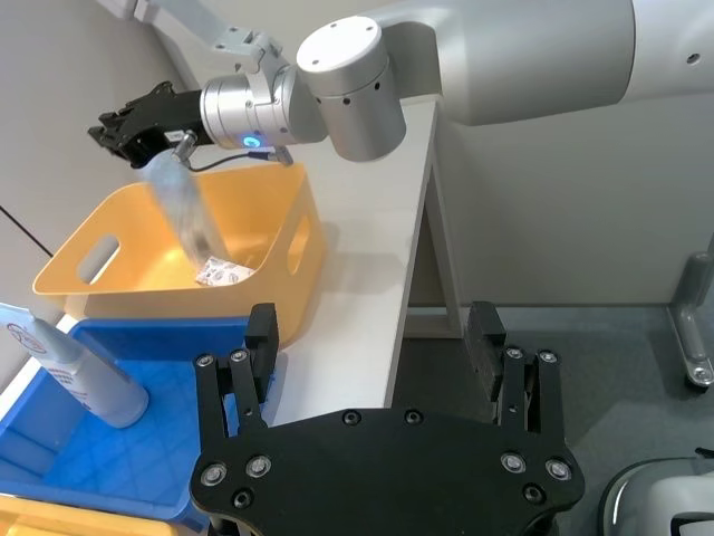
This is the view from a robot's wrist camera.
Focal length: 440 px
Query: Depth order question: does the point at (223, 89) come after the point at (557, 34) going away from the camera?
Result: yes
Query: Distance from the point at (650, 422) to the point at (577, 69) (centimetres)? Roughly is fine. Don't use digits.
Result: one hundred nine centimetres
Query: How much distance separates the camera from the point at (577, 69) (centimetres)? Roughly is fine. Don't use digits.
Result: twenty-six centimetres
Query: Does the gap between the lens and the point at (413, 42) exceed 70 centimetres?
Result: no
Query: which one is more distant the point at (345, 208) or the point at (650, 422)
Result: the point at (650, 422)
